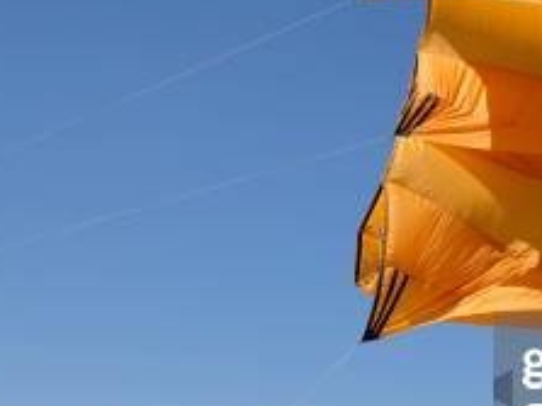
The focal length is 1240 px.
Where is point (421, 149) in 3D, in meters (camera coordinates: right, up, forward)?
(1.47, 0.52, 12.06)

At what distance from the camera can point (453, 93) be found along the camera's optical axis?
1215cm

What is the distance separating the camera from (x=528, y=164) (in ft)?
40.6

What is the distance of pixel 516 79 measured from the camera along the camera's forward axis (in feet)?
39.6

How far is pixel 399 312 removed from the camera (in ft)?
39.1

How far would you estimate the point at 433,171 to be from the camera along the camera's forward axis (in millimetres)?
12056

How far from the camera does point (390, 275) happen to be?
11.9m

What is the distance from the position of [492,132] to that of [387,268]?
1712 mm

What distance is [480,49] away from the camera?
1188 centimetres

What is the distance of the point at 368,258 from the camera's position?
47.5 feet

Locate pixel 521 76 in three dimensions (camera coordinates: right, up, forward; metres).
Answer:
(2.45, 1.24, 12.03)

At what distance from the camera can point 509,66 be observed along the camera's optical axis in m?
12.0

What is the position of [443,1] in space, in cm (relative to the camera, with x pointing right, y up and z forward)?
(165, 192, 1177)
